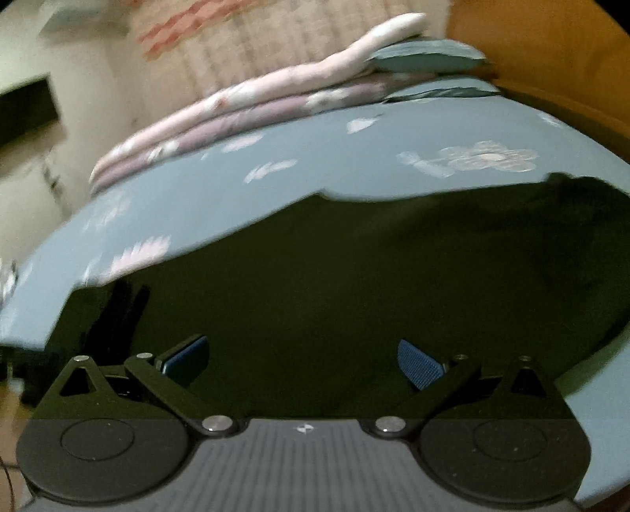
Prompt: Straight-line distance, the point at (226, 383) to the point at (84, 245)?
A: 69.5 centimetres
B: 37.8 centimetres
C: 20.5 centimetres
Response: A: 69.5 centimetres

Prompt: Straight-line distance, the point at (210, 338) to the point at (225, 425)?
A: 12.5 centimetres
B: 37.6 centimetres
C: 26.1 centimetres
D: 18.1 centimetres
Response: D: 18.1 centimetres

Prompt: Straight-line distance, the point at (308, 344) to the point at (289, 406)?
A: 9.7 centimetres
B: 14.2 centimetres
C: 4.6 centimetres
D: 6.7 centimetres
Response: C: 4.6 centimetres

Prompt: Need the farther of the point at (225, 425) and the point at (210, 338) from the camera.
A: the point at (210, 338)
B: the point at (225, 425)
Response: A: the point at (210, 338)

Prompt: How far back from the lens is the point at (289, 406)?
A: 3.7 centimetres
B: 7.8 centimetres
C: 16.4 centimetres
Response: C: 16.4 centimetres

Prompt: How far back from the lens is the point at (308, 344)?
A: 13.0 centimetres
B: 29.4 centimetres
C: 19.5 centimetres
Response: C: 19.5 centimetres

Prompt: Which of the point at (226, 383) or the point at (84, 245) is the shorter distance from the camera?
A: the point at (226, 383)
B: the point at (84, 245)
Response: A: the point at (226, 383)

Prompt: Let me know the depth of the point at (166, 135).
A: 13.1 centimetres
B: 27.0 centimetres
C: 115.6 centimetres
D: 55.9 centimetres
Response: C: 115.6 centimetres

